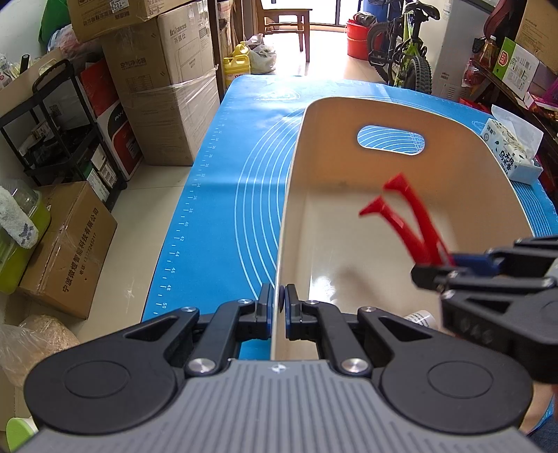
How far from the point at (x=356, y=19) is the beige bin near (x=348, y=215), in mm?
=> About 2093 mm, straight-line.
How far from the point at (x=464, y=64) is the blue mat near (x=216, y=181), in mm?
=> About 1510 mm, straight-line.
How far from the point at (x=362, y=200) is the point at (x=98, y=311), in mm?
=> About 817 mm, straight-line.
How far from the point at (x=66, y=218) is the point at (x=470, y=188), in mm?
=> About 912 mm, straight-line.
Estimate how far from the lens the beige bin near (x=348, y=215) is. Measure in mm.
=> Close to 289 mm.
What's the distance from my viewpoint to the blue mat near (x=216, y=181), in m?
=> Somewhere near 0.324 m.
